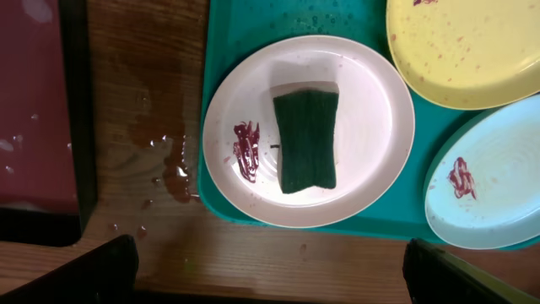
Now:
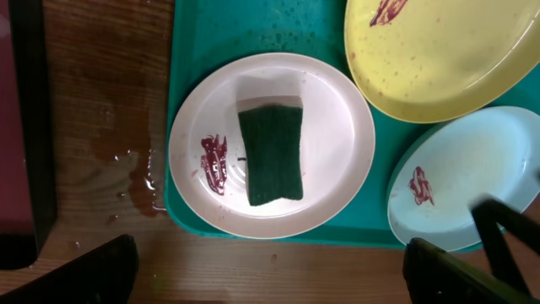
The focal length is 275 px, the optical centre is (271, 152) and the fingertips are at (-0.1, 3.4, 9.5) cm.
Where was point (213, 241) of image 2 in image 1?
[243, 228]
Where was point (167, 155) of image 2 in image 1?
[201, 141]
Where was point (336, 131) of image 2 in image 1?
[372, 118]
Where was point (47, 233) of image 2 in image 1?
[89, 215]
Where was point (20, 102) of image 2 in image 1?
[67, 88]
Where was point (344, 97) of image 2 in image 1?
[382, 82]
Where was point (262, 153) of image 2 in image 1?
[296, 139]
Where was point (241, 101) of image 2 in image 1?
[275, 87]
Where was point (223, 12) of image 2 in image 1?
out of view
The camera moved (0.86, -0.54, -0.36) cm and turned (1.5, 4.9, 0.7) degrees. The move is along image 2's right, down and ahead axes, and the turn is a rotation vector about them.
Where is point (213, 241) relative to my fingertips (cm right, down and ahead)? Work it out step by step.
Same point in image 1: (243, 228)
Lens distortion: small
Without the rotation = (243, 228) rotated by (-1.5, -4.9, -0.7) degrees = (220, 237)
Parallax in x = 220 − 213 = 7 px, too small to triangulate
Estimated depth ≈ 31.1 cm
Right of the camera = (x − centre x) × depth / focal length = (213 − 271) × 31.1 / 275 = -6.6 cm
Down from the camera = (y − centre y) × depth / focal length = (241 − 152) × 31.1 / 275 = 10.1 cm
From the fingertips = (right, down, depth) − fingertips = (-6.6, 10.1, 31.1) − (-0.1, 3.4, 9.5) = (-6.5, 6.7, 21.6) cm
Between the fingers? no
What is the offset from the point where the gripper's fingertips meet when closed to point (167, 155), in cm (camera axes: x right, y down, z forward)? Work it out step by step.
Same point in image 1: (201, 141)
Lens distortion: small
Without the rotation = (201, 141) rotated by (-1.5, -4.9, -0.7) degrees = (175, 149)
Parallax in x = 175 − 167 = 8 px, too small to triangulate
Estimated depth ≈ 23.9 cm
Right of the camera = (x − centre x) × depth / focal length = (167 − 271) × 23.9 / 275 = -9.0 cm
Down from the camera = (y − centre y) × depth / focal length = (155 − 152) × 23.9 / 275 = 0.3 cm
From the fingertips = (right, down, depth) − fingertips = (-9.0, 0.3, 23.9) − (-0.1, 3.4, 9.5) = (-8.9, -3.1, 14.4) cm
Between the fingers? no
